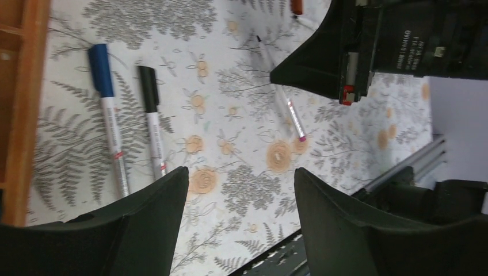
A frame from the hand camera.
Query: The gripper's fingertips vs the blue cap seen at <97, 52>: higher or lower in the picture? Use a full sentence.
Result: In the picture, the gripper's fingertips appear lower than the blue cap seen at <97, 52>.
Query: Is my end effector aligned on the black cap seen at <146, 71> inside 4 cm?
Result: no
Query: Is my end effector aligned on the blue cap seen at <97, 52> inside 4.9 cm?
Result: no
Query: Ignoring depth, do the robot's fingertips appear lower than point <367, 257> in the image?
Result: No.
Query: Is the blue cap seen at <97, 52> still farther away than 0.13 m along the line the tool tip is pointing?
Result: no
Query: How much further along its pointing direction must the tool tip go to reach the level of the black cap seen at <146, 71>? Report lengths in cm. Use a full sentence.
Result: The fingertips would draw even with the black cap seen at <146, 71> after a forward move of 10.0 cm.
